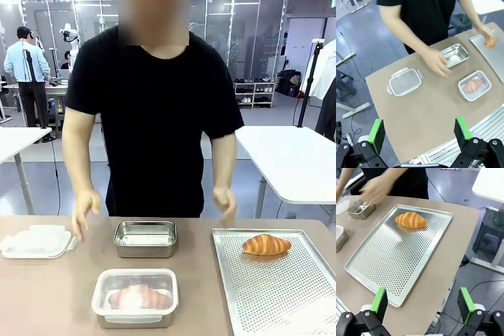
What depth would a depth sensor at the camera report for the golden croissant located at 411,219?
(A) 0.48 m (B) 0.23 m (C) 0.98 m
(A)

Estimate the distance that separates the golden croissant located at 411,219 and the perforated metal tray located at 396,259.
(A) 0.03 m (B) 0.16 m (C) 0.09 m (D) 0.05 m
(B)

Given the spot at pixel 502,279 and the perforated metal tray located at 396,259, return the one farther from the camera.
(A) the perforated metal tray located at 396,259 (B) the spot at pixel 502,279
(B)

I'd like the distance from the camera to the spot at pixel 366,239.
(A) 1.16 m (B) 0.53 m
(B)

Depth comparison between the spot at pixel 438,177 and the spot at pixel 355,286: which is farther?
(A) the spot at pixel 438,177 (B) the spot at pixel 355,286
(A)

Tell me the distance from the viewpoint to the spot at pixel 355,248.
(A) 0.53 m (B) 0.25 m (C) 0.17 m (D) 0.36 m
(A)

